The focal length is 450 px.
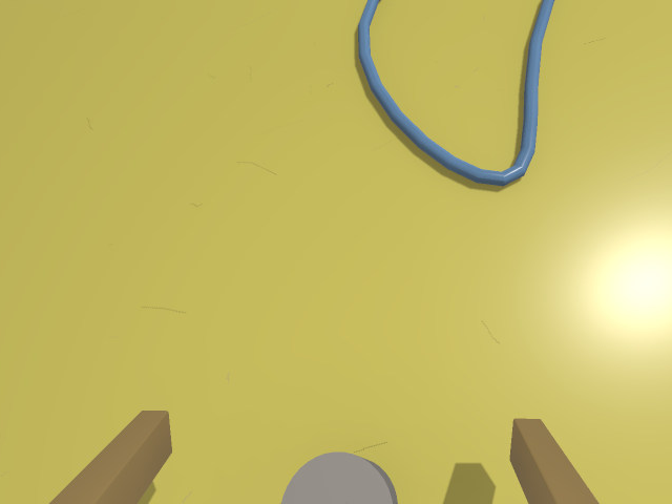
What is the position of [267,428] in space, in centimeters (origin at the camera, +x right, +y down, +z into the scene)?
(-2.1, 5.6, 14.3)

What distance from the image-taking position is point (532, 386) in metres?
0.14

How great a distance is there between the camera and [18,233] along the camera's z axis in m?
0.19

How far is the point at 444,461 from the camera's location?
13.1 centimetres

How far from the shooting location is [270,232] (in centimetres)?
17.5

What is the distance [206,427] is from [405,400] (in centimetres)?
6.4

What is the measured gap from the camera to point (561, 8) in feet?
0.68

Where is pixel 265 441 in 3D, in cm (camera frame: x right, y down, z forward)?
(-2.2, 5.9, 14.1)

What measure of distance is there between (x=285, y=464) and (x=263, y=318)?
0.05 metres

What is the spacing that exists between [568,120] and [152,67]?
196mm

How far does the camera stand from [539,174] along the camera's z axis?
16.9 centimetres

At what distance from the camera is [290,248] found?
0.561 ft

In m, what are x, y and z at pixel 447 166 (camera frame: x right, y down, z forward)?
(0.044, -0.033, 0.173)

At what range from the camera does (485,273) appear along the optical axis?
15.5 centimetres

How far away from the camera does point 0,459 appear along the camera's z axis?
0.499 ft

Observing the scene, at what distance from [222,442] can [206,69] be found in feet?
0.56
